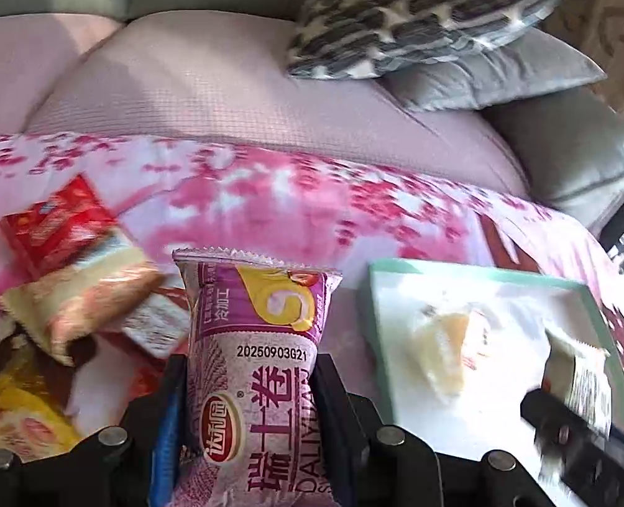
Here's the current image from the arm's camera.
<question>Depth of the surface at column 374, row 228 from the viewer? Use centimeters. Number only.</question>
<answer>33.9</answer>
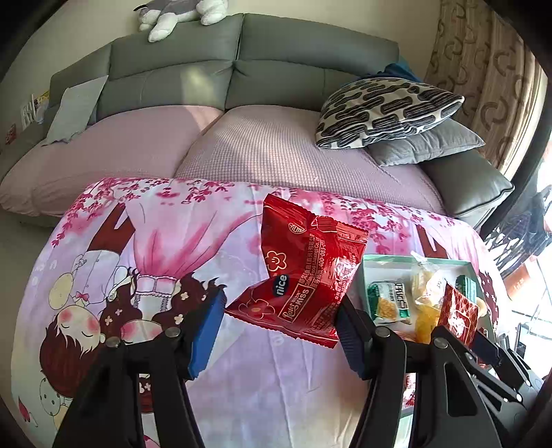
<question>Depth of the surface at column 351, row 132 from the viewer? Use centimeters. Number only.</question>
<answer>46.4</answer>
